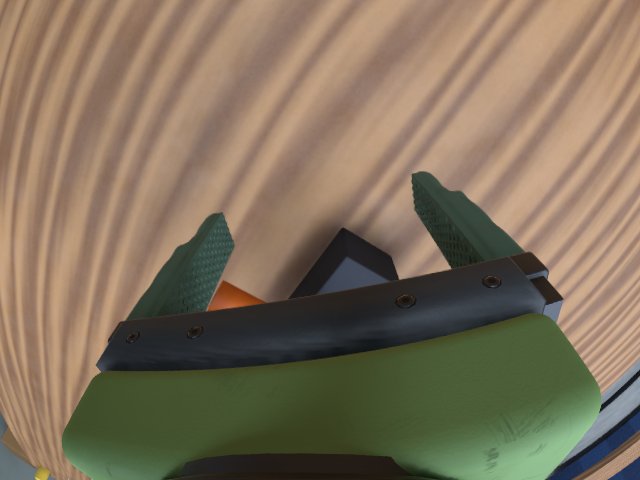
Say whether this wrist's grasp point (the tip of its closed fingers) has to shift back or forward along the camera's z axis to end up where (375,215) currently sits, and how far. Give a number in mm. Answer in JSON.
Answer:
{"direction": "forward", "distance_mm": 110}

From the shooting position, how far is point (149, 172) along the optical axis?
0.898 feet

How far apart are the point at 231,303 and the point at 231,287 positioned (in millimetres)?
12

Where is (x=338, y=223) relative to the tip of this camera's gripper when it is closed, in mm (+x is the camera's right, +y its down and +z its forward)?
(18, 2, 114)

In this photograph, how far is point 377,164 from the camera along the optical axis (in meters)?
0.272

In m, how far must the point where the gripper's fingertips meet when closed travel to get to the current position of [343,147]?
0.103

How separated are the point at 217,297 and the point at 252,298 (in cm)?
2.6

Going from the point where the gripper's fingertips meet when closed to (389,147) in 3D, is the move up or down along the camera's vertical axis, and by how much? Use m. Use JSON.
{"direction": "up", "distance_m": 0.062}

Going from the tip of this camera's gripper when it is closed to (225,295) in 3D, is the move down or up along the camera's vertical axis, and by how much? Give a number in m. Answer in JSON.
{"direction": "down", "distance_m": 0.055}

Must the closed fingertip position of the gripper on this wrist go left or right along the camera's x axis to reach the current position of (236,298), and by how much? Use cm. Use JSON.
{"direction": "left", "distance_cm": 5.7}

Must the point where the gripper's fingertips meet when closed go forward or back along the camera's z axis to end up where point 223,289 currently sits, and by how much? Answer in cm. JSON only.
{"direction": "forward", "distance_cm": 2.8}

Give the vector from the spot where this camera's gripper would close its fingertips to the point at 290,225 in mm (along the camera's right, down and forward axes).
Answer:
(-27, 3, 115)

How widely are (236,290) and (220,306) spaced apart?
0.054 feet

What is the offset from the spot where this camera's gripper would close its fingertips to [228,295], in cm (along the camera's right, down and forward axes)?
(-6.2, 5.5, 2.8)

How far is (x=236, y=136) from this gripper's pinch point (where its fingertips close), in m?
0.126

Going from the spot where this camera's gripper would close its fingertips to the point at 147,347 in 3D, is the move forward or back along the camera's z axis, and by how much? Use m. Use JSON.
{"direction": "back", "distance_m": 0.114}

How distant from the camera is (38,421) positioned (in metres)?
0.602

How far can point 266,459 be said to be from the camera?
0.037 m

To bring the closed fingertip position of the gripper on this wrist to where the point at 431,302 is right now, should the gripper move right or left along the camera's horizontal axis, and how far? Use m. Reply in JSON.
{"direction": "right", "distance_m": 0.025}

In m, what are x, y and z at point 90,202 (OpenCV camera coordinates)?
(-0.247, -0.040, 0.287)
